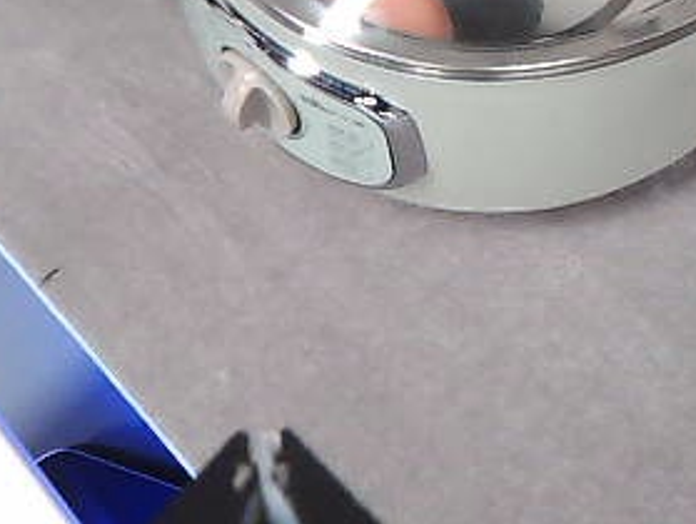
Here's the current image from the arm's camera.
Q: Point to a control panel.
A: column 308, row 108
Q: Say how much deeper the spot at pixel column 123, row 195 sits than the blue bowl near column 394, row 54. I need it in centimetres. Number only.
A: not visible
